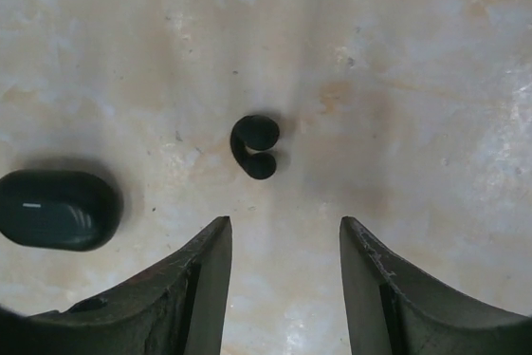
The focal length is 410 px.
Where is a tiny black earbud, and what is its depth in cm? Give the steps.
Pixel: (256, 130)
Edges: (251, 176), (256, 115)
Size in pixels = sqrt((256 - 251)^2 + (176 - 115)^2) = 61 px
True size ≈ 2.6 cm
Distance from the camera = focal length * true size / size in pixels = 410 * 2.6 / 61 = 17.5 cm
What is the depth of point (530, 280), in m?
0.169
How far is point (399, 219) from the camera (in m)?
0.174
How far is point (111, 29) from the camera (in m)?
0.178
